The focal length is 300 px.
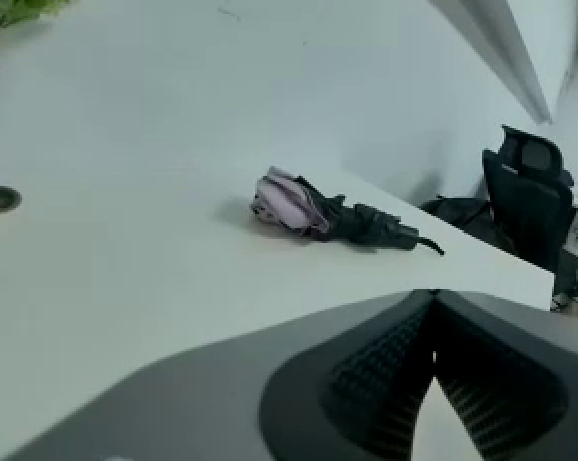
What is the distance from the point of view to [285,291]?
1.199 ft

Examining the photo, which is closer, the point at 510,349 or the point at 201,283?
the point at 510,349

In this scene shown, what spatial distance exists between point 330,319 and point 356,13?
0.715 m

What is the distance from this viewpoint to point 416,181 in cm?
116.6

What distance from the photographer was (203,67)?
1.611ft

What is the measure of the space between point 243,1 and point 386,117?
0.548 metres

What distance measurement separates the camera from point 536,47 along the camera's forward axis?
1.055 metres

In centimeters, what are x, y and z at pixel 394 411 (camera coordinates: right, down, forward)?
(2.8, 6.1, 9.4)

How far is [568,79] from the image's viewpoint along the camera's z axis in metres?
2.714

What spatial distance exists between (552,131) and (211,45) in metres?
4.806

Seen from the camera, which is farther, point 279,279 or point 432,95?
point 432,95

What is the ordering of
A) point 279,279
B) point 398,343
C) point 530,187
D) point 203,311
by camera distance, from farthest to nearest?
point 530,187
point 279,279
point 203,311
point 398,343

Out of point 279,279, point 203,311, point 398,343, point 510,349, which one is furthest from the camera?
point 279,279

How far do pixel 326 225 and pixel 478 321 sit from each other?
35.7 centimetres

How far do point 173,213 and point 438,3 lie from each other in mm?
941

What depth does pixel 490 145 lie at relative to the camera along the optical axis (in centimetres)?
167.3

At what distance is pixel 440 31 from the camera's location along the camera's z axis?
77.3cm

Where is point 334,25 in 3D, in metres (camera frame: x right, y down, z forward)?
(0.066, -0.441, 0.570)

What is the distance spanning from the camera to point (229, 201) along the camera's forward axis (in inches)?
20.79

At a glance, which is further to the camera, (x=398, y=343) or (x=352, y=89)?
(x=352, y=89)

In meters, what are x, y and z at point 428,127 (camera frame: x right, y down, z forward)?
(0.512, -0.385, 1.023)

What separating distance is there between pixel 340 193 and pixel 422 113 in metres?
0.559

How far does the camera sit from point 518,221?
1.042m
